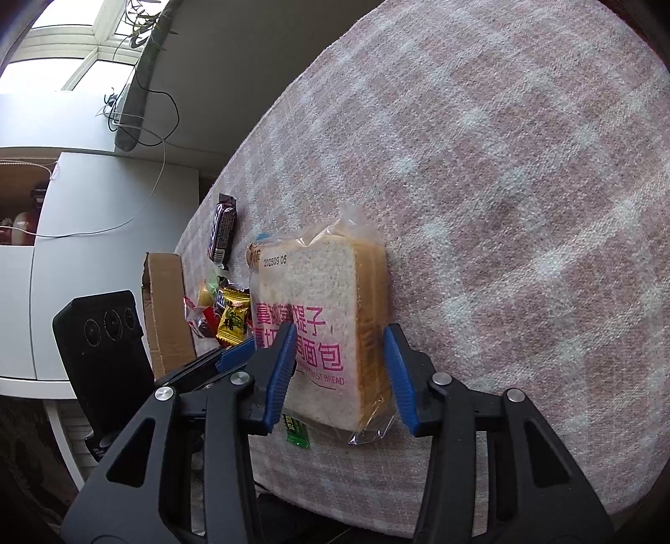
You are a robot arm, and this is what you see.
**does the point at (x=488, y=251) sit further than 0.04 m away from the lens
Yes or no?**
Yes

**closer one? the point at (x=300, y=93) / the point at (x=435, y=344)
Tell me briefly.**
the point at (x=435, y=344)

**I'm trying to tell which is farther from the camera, the point at (x=465, y=98) or the point at (x=147, y=147). Answer in a sentence.**
The point at (x=147, y=147) is more distant.

**What's the depth to the point at (x=425, y=231)? Tell me briefly.**
About 0.122 m.

**What is the depth value of the point at (x=398, y=73)? Answer in a sentence.**
I'd estimate 0.129 m.

**How far apart, point to point, are the point at (x=465, y=98) and the point at (x=425, y=231)? Tell me briefly.**
Approximately 0.078 m.

**The point at (x=147, y=147) and the point at (x=488, y=251): distance? Answer in a sentence.**
They're about 0.831 m apart.

